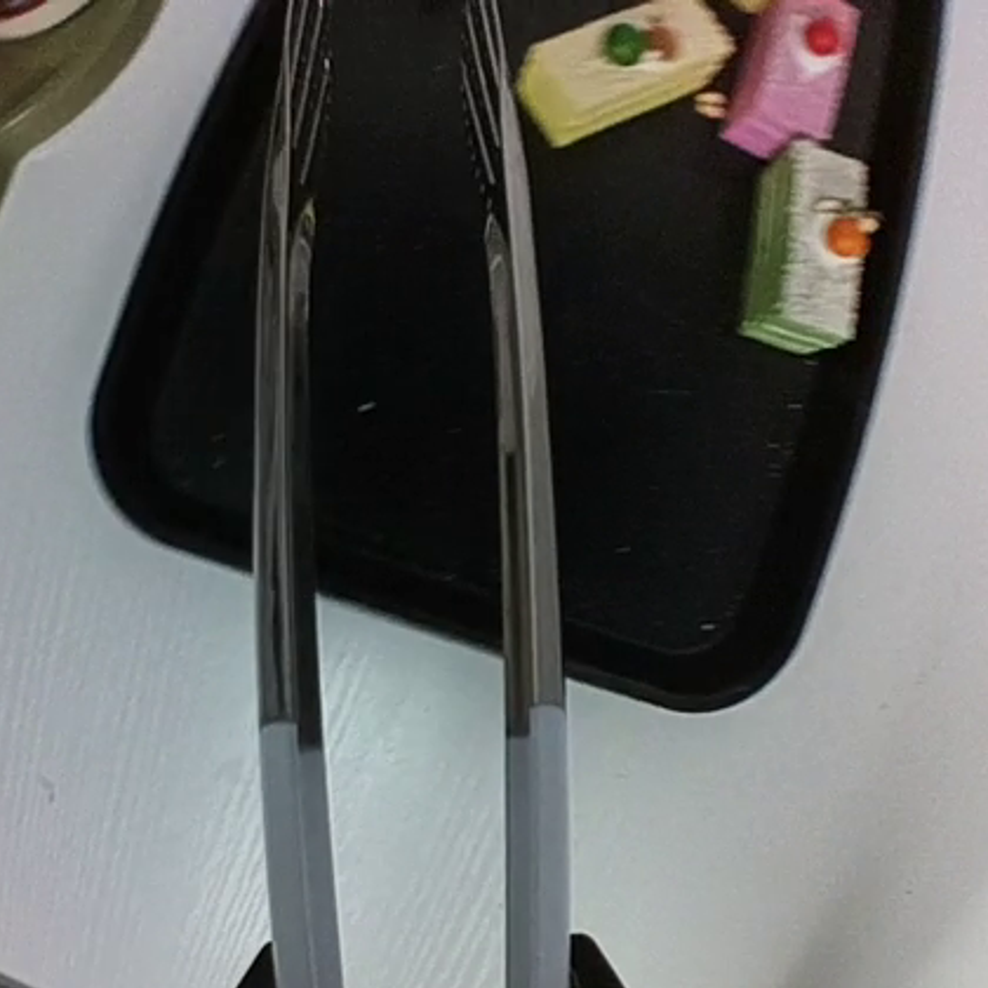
(1) Horizontal position check: is the green cake at pixel (815, 229) right or left of the yellow cake at pixel (643, 57) in the image?
Solution: right
(2) Given a maximum fingertip travel of 0.1 m, is the black tray at pixel (704, 445) out of reach of the gripper?
Solution: yes
(3) Compared to the green cake at pixel (815, 229), is the black tray at pixel (704, 445) down or up on screen?
Solution: down
(4) Which vertical direction, in this photo, should the gripper move to close the distance between itself and the yellow cake at pixel (643, 57)?
Solution: up
